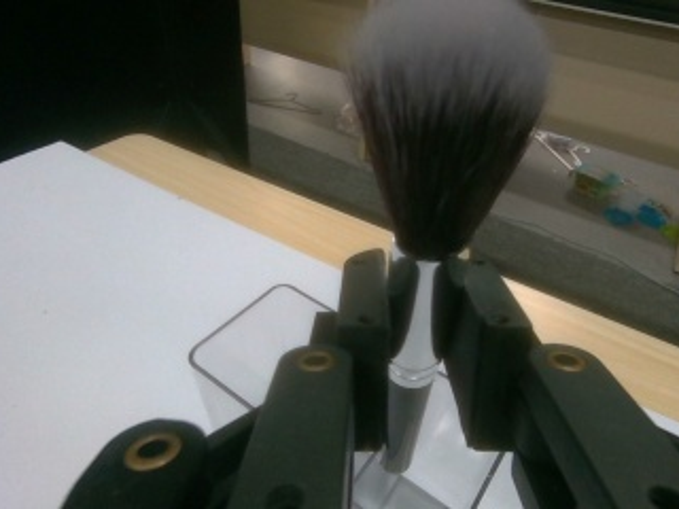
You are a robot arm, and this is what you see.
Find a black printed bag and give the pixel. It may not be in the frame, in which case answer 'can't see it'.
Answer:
can't see it
